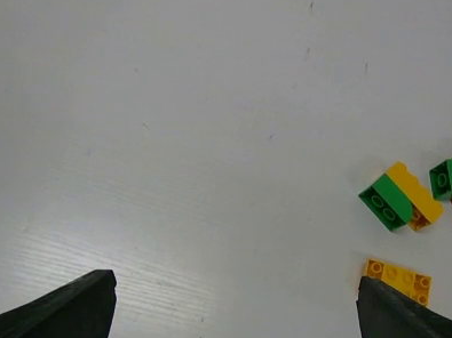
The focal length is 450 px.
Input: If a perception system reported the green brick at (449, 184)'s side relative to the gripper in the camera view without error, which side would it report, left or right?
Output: right
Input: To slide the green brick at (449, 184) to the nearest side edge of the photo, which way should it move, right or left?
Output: right
